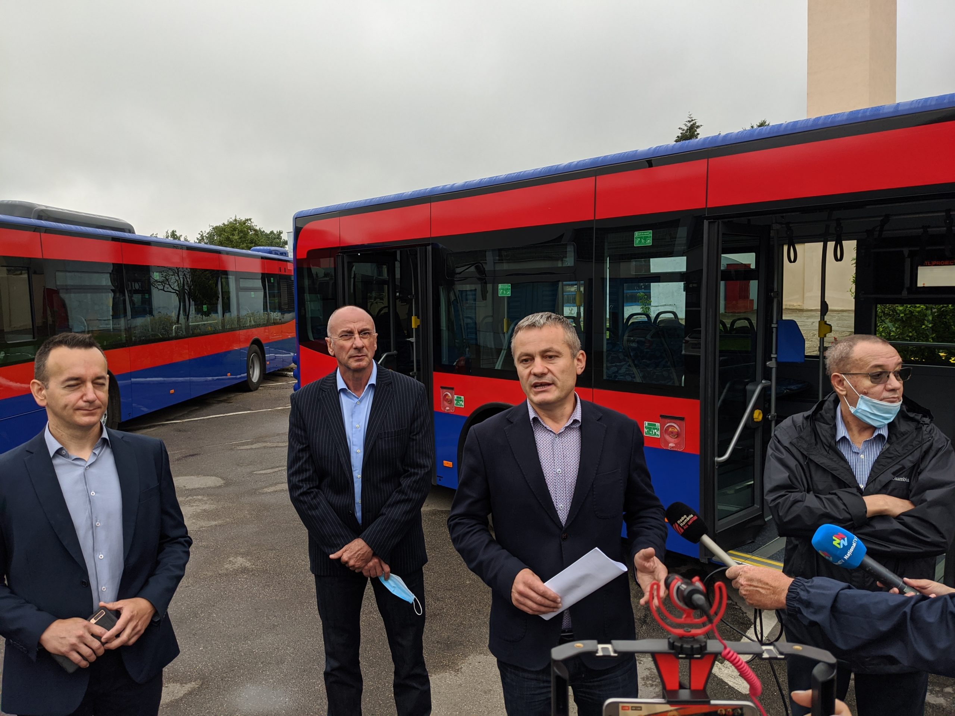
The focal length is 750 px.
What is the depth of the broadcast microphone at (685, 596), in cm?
73.3
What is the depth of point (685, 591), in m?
0.722
